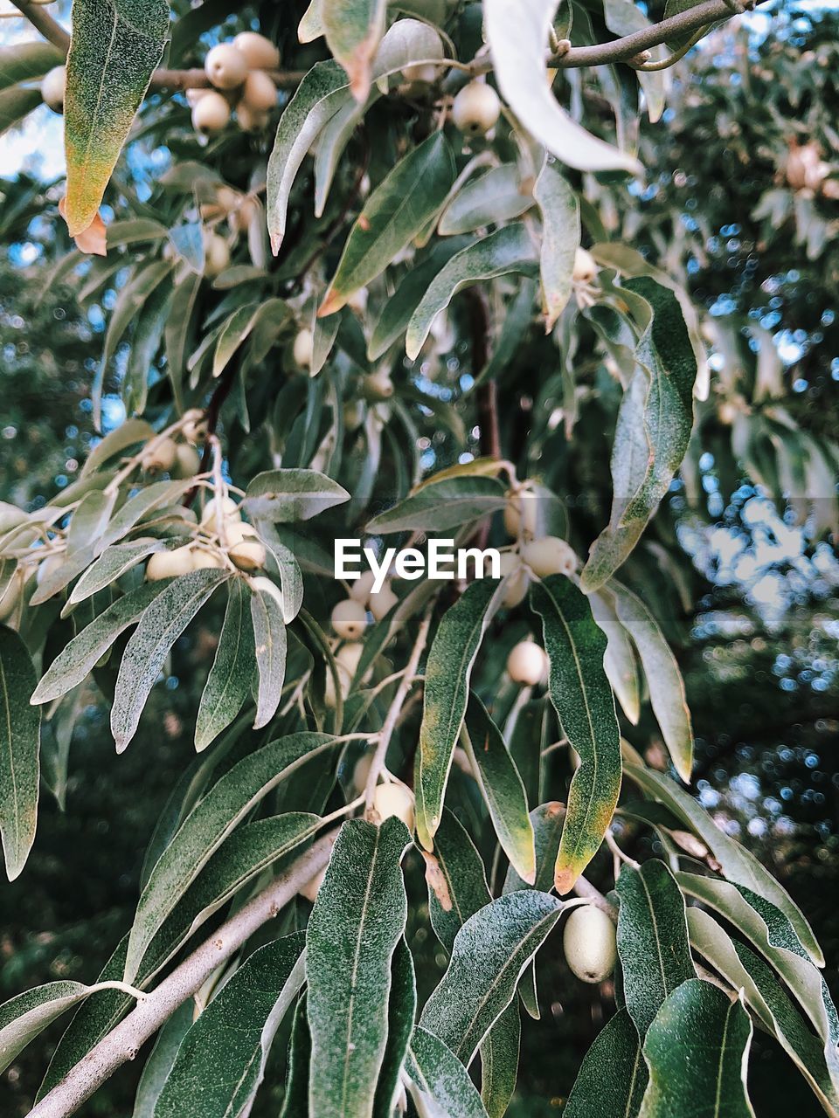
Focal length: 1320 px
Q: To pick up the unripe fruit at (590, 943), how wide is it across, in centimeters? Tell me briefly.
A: The width of the unripe fruit at (590, 943) is 1 cm.
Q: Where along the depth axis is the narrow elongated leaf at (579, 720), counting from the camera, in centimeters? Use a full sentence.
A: The narrow elongated leaf at (579, 720) sits 25 cm from the camera.
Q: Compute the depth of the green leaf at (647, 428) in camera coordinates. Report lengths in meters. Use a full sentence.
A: Looking through the camera, the green leaf at (647, 428) is about 0.25 m away.
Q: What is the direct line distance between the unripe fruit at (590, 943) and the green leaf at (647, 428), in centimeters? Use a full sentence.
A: The 3D distance between the unripe fruit at (590, 943) and the green leaf at (647, 428) comes to 10 cm.
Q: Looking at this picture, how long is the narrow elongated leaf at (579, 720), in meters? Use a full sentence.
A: Lengthwise, the narrow elongated leaf at (579, 720) comes in at around 0.06 m.
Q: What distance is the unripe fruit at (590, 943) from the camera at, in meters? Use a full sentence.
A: The camera sees the unripe fruit at (590, 943) at a depth of 0.25 m.
